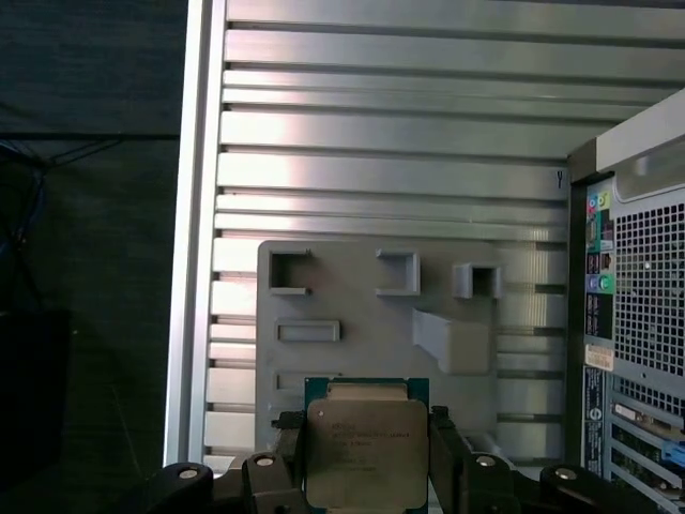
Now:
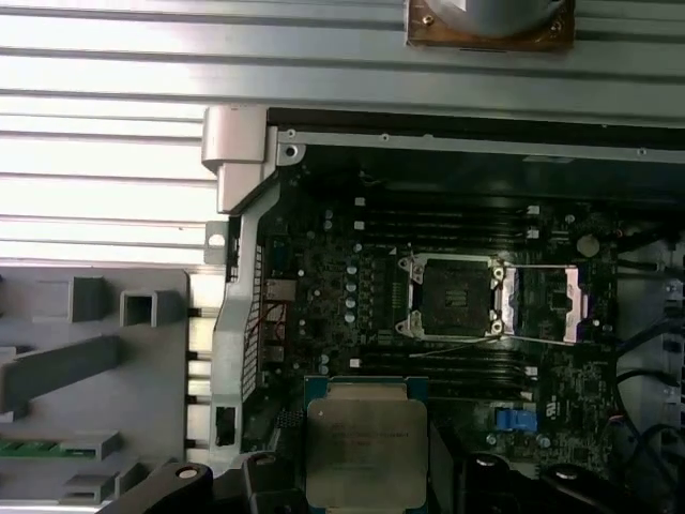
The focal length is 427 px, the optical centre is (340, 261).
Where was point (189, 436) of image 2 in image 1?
[497, 410]
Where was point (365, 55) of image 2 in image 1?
[657, 33]
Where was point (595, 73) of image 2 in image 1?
out of view
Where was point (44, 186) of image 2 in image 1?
[343, 161]
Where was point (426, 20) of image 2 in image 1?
out of view
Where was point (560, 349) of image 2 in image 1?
out of view
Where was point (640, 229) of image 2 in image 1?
out of view
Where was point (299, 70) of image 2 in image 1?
[592, 48]
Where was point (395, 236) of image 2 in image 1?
out of view
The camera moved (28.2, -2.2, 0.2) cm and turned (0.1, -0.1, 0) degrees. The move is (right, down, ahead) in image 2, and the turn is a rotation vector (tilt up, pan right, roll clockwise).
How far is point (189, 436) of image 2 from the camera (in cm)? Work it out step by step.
Same point in image 1: (497, 410)
Lens distortion: small
Corrected for the turn = (497, 410) rotated by (-0.1, 0.1, 0) degrees = (498, 411)
Disparity in x = 498 − 189 = 309 px
Pixels from centre = 498 − 340 = 158 px
Depth = (focal length × move right − pixels from centre × move ahead) ÷ disparity = (427 × 28.2 − 158 × 0.2) ÷ 309 = (12041.4 − 31.6) ÷ 309 = 12009.8 ÷ 309 = 38.9 cm
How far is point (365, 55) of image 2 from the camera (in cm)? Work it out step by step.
Same point in image 1: (657, 33)
Lens distortion: small
Corrected for the turn = (657, 33) rotated by (-0.1, 0.1, 0) degrees = (658, 34)
Disparity in x = 658 − 365 = 293 px
Pixels from centre = 658 − 340 = 318 px
Depth = (focal length × move right − pixels from centre × move ahead) ÷ disparity = (427 × 28.2 − 318 × 0.2) ÷ 293 = (12041.4 − 63.6) ÷ 293 = 11977.8 ÷ 293 = 40.9 cm
